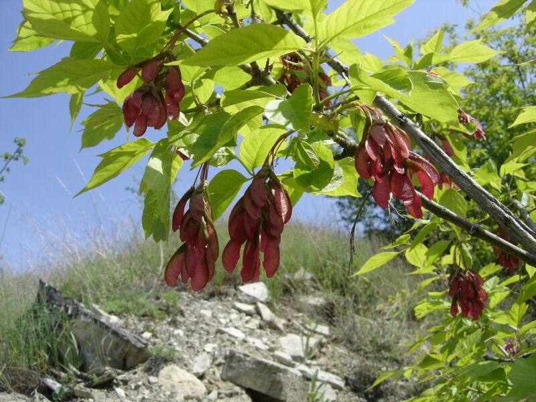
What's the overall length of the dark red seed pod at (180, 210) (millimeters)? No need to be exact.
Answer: 33 mm
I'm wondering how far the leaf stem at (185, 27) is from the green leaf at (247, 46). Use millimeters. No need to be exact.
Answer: 97 mm
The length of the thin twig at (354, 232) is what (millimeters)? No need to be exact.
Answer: 69 mm
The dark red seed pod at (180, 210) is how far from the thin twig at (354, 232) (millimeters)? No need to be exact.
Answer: 142 mm
